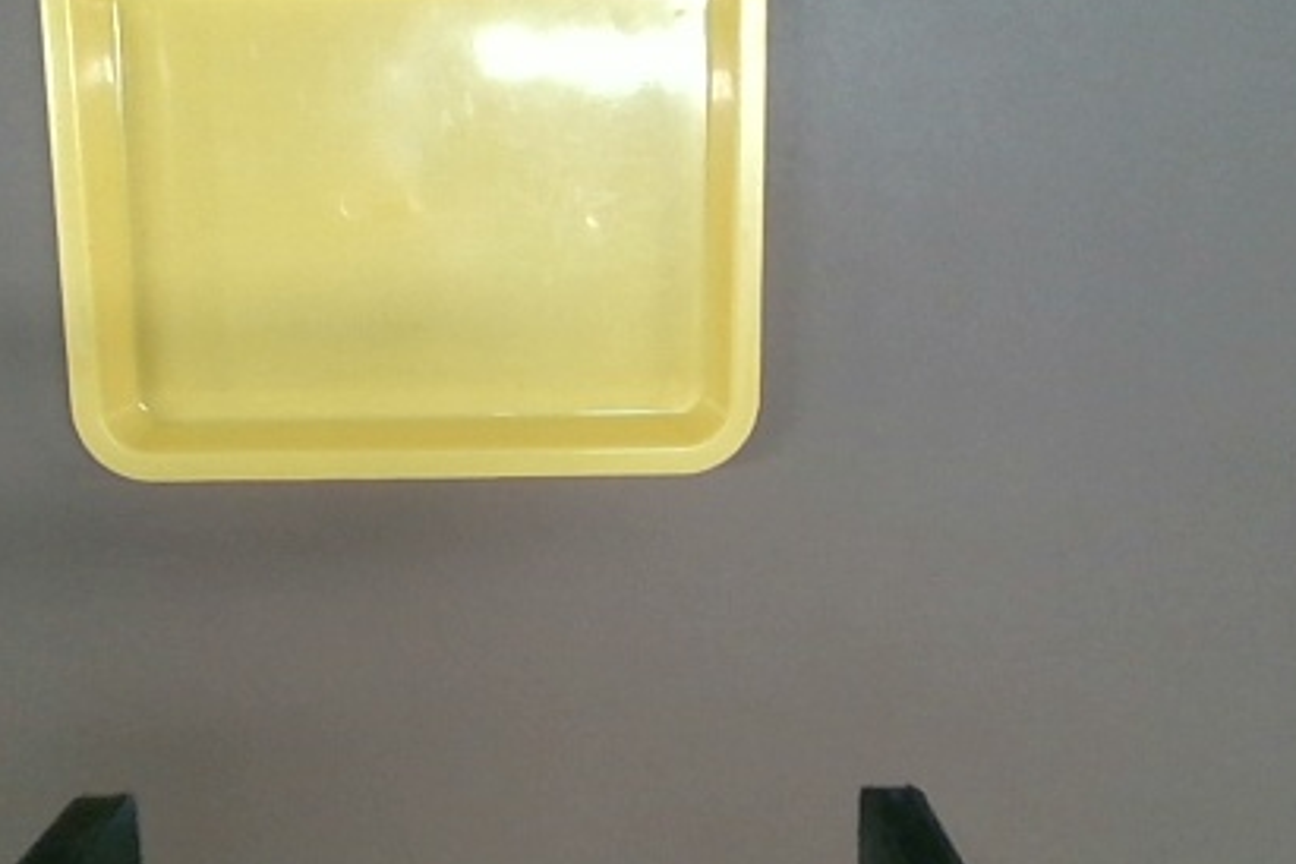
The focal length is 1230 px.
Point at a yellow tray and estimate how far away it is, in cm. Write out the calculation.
Position in the image: (408, 181)
Edge pixels: (58, 197), (761, 197)
Apparent span = 761 - 58 = 703 px
Real span ≈ 32.9 cm
Distance from the camera = focal length × real span / apparent span = 1230 × 32.9 / 703 = 57.6 cm
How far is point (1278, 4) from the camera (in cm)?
59.1
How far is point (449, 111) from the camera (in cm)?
59.2
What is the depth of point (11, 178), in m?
0.592
